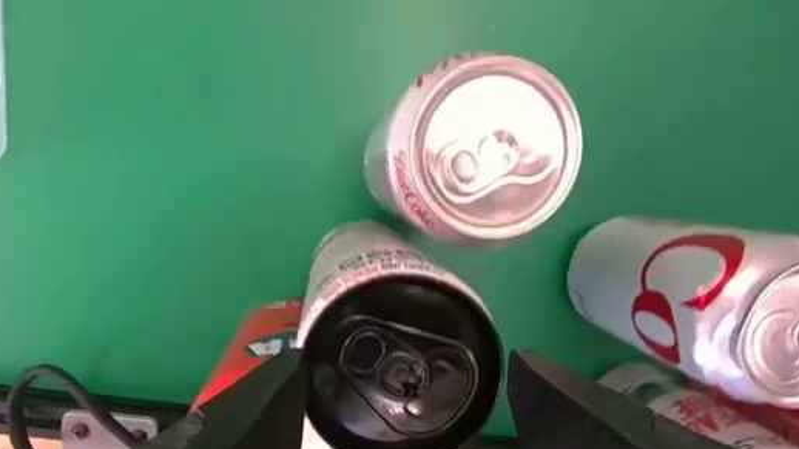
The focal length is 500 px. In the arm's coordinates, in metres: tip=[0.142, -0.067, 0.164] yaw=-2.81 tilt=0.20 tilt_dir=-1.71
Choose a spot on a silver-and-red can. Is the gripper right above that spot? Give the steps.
Silver-and-red can: at (401, 355)
Going straight down, the gripper lands at: (396, 344)
Gap right in the image ≈ 0.001 m
Gap up in the image ≈ -0.003 m
Image right, in the arm's axes = (cos(yaw), sin(yaw)) = (cos(-2.81), sin(-2.81)) = (-0.946, -0.326)
Image up, in the arm's axes = (-sin(yaw), cos(yaw)) = (0.326, -0.946)
Move = gap right * image right + gap up * image up = 0.001 * (-0.946, -0.326) + (-0.003) * (0.326, -0.946) = (-0.002, 0.003) m
Target = tip + move = (0.142, -0.067) + (-0.002, 0.003) = (0.140, -0.064) m
Distance to move = sqrt((-0.002)^2 + 0.003^2) = 0.004 m
Lined up (within 0.02 m)? 0.004 < 0.02, so yes
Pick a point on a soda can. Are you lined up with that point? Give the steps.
Soda can: at (474, 147)
Going straight down, the gripper lands at: (396, 344)
Gap right in the image ≈ 0.029 m
Gap up in the image ≈ 0.053 m
Image right, in the arm's axes = (cos(yaw), sin(yaw)) = (cos(-2.81), sin(-2.81)) = (-0.946, -0.326)
Image up, in the arm's axes = (-sin(yaw), cos(yaw)) = (0.326, -0.946)
Move = gap right * image right + gap up * image up = 0.029 * (-0.946, -0.326) + 0.053 * (0.326, -0.946) = (-0.010, -0.060) m
Target = tip + move = (0.142, -0.067) + (-0.010, -0.060) = (0.132, -0.127) m
Distance to move = sqrt((-0.010)^2 + (-0.060)^2) = 0.061 m
Lined up (within 0.02 m)? 0.061 >= 0.02, so no
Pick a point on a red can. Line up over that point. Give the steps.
Red can: at (264, 337)
Going straight down, the gripper lands at: (396, 344)
Gap right in the image ≈ -0.045 m
Gap up in the image ≈ -0.025 m
Image right, in the arm's axes = (cos(yaw), sin(yaw)) = (cos(-2.81), sin(-2.81)) = (-0.946, -0.326)
Image up, in the arm's axes = (-sin(yaw), cos(yaw)) = (0.326, -0.946)
Move = gap right * image right + gap up * image up = -0.045 * (-0.946, -0.326) + (-0.025) * (0.326, -0.946) = (0.034, 0.038) m
Target = tip + move = (0.142, -0.067) + (0.034, 0.038) = (0.176, -0.029) m
Distance to move = sqrt(0.034^2 + 0.038^2) = 0.051 m
Lined up before the move (within 0.02 m)? 0.051 >= 0.02, so no
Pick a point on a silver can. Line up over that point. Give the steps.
Silver can: at (656, 388)
Going straight down, the gripper lands at: (396, 344)
Gap right in the image ≈ 0.163 m
Gap up in the image ≈ -0.068 m
Image right, in the arm's axes = (cos(yaw), sin(yaw)) = (cos(-2.81), sin(-2.81)) = (-0.946, -0.326)
Image up, in the arm's axes = (-sin(yaw), cos(yaw)) = (0.326, -0.946)
Move = gap right * image right + gap up * image up = 0.163 * (-0.946, -0.326) + (-0.068) * (0.326, -0.946) = (-0.176, 0.011) m
Target = tip + move = (0.142, -0.067) + (-0.176, 0.011) = (-0.034, -0.056) m
Distance to move = sqrt((-0.176)^2 + 0.011^2) = 0.176 m
Lined up before the move (within 0.02 m)? 0.176 >= 0.02, so no
